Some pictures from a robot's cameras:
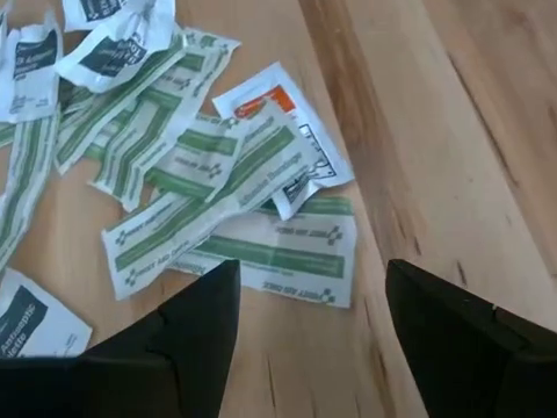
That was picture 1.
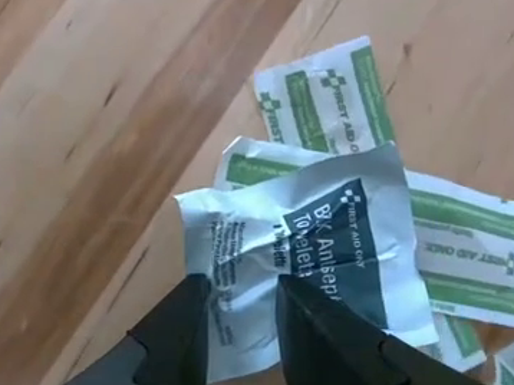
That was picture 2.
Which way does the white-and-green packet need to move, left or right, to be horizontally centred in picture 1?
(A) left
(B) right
(B)
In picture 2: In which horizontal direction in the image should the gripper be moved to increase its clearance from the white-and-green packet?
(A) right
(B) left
(B)
